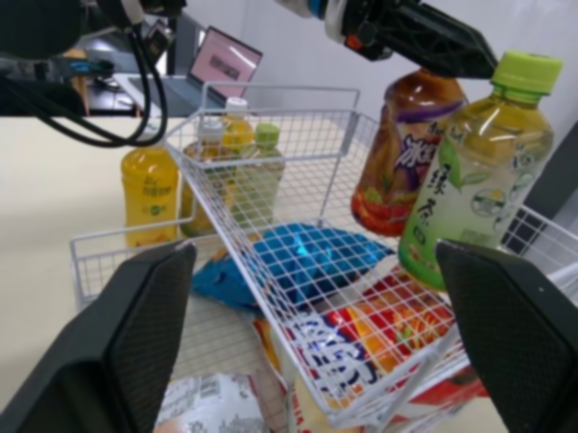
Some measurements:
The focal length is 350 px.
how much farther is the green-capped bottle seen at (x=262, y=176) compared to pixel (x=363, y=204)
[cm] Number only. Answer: 13.3
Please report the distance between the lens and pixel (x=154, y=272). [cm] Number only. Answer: 7.3
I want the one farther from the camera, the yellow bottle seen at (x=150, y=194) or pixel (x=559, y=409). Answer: yellow bottle seen at (x=150, y=194)
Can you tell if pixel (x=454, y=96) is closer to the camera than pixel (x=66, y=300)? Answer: yes
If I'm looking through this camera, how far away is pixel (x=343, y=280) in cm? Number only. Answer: 33.5
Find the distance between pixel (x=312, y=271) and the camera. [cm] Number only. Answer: 32.2
